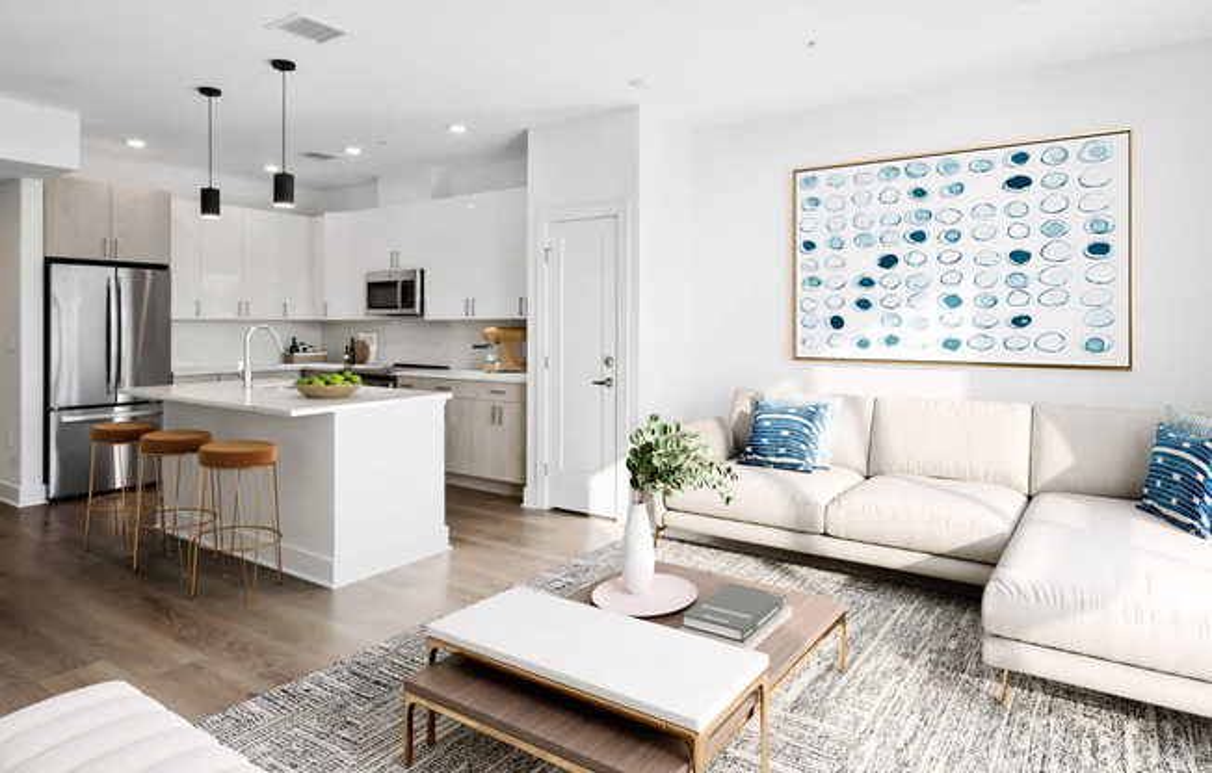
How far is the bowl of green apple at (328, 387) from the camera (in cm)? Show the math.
Endpoints: (294, 387), (362, 383)
Real size ≈ 34.5 cm
Size in pixels = √((362 - 294)² + (387 - 383)²) = 68 px
Focal length ≈ 760 px
Depth = focal length · real size / size in pixels = 760 · 34.5 / 68 = 385.6 cm
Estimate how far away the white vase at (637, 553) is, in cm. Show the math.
Endpoints: (639, 501), (638, 594)
Real size ≈ 31.0 cm
Size in pixels = √((639 - 638)² + (594 - 501)²) = 93 px
Depth = focal length · real size / size in pixels = 760 · 31.0 / 93 = 253.3 cm
